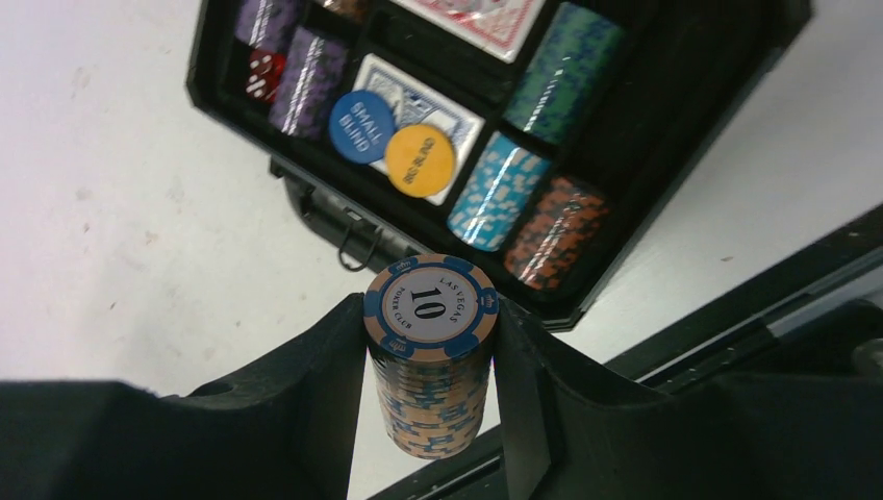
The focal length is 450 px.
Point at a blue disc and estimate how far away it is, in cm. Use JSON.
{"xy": [360, 126], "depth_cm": 30.9}
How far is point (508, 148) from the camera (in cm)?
26.3
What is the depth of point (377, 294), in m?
0.136
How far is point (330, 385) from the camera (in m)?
0.094
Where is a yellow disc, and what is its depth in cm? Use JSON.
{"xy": [420, 161], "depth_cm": 30.1}
